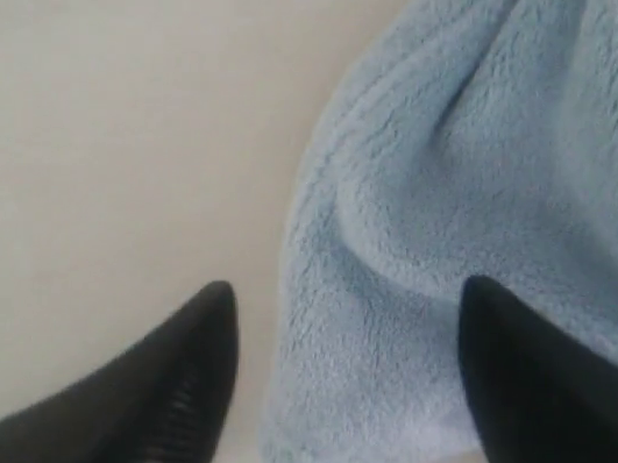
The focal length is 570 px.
Along the hand's own axes, what displacement gets it to the fluffy towel near [524, 136]? (in millimetres)
49 millimetres to the right, 30 millimetres up and 58 millimetres forward
